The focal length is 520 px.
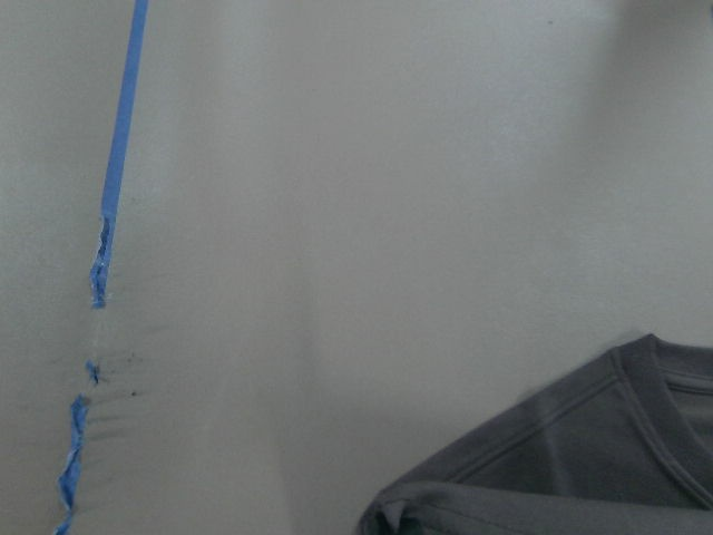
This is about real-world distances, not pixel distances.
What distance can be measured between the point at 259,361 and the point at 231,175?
4.55 inches

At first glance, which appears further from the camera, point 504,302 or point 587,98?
point 587,98

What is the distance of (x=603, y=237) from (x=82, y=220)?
29.8 cm

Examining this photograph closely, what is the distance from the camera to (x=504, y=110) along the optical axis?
0.33m

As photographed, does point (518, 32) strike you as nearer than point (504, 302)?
No

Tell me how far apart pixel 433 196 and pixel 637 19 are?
201mm

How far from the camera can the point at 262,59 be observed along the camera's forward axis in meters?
0.35

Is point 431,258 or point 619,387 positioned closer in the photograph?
point 619,387

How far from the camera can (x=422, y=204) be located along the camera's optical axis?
0.30 m

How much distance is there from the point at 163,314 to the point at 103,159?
0.367 ft

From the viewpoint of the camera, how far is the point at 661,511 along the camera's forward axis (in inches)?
9.03

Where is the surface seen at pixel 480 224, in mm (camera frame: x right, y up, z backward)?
(71, 26, -296)

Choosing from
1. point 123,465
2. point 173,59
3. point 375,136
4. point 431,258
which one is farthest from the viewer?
point 173,59

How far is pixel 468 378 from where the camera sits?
0.860 ft

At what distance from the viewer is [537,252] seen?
0.29 m

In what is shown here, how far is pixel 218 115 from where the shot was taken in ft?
1.08

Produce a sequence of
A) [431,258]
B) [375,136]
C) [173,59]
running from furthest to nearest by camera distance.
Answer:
[173,59], [375,136], [431,258]

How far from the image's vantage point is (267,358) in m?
0.27

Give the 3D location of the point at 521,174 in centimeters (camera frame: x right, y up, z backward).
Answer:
(9.8, 5.7, -30.8)

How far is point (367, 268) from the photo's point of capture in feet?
0.94

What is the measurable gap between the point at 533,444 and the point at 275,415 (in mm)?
125

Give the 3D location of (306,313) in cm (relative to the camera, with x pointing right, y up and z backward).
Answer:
(-2.7, -2.3, -27.8)

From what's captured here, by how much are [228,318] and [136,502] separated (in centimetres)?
9.7
